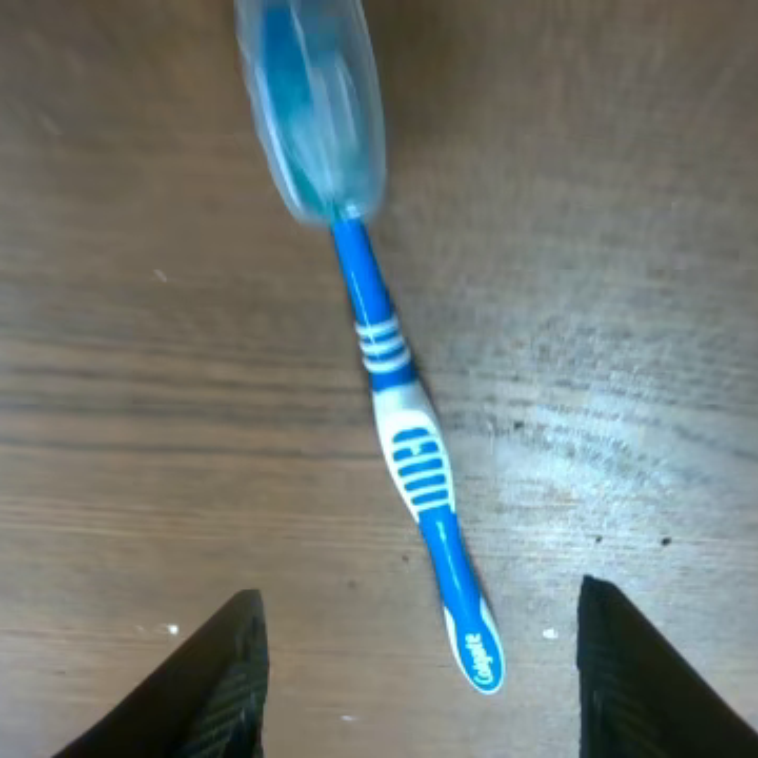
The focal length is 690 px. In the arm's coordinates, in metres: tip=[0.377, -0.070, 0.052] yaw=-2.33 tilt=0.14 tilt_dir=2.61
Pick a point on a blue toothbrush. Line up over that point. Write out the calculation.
Blue toothbrush: at (310, 72)
Spot straight below the gripper: (389, 421)
Gap right in the image ≈ -0.011 m
Gap up in the image ≈ 0.065 m
Image right, in the arm's axes = (cos(yaw), sin(yaw)) = (cos(-2.33), sin(-2.33)) = (-0.688, -0.725)
Image up, in the arm's axes = (-sin(yaw), cos(yaw)) = (0.725, -0.688)
Move = gap right · image right + gap up · image up = -0.011 · (-0.688, -0.725) + 0.065 · (0.725, -0.688) = (0.055, -0.037) m
Goal = tip + move = (0.377, -0.070) + (0.055, -0.037) = (0.432, -0.107) m
Distance to move = √(0.055² + (-0.037)²) = 0.066 m
Lined up already (within 0.02 m)? 0.066 ≥ 0.02, so no
